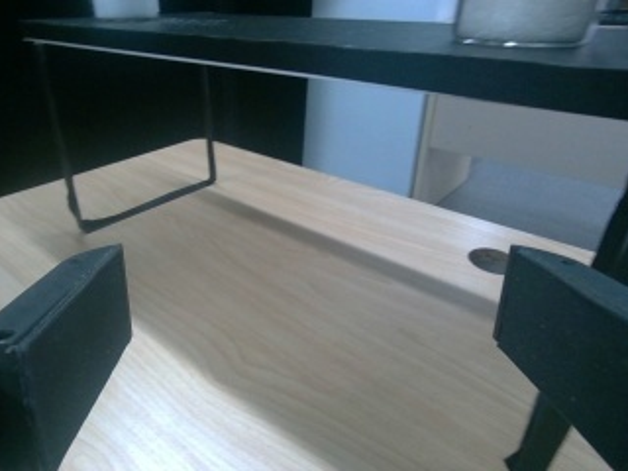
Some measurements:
**Question:** Depth to the spot at column 44, row 232, please. Use a full sentence.
**Answer:** By my estimate, the spot at column 44, row 232 is 0.57 meters from the camera.

**Question:** Depth to the spot at column 430, row 136, please. Use a full sentence.
**Answer:** By my estimate, the spot at column 430, row 136 is 1.85 meters from the camera.

**Question:** Depth to the spot at column 464, row 159, please. Use a full sentence.
**Answer:** By my estimate, the spot at column 464, row 159 is 2.30 meters from the camera.

**Question:** Depth to the spot at column 309, row 93, please. Use a full sentence.
**Answer:** By my estimate, the spot at column 309, row 93 is 2.09 meters from the camera.

**Question:** Depth to the spot at column 348, row 108, please. Use a full sentence.
**Answer:** By my estimate, the spot at column 348, row 108 is 2.00 meters from the camera.

**Question:** Depth to the spot at column 316, row 436, please. Use a full sentence.
**Answer:** By my estimate, the spot at column 316, row 436 is 0.33 meters from the camera.

**Question:** How far off is the spot at column 366, row 209 from whoever took this picture? Use a full sentence.
**Answer:** The camera depth at the spot at column 366, row 209 is 0.69 meters.

**Question:** Using depth, how far is the spot at column 309, row 93 from the spot at column 366, row 209? Use a full sentence.
**Answer:** The direct distance between the spot at column 309, row 93 and the spot at column 366, row 209 works out to 1.55 meters.

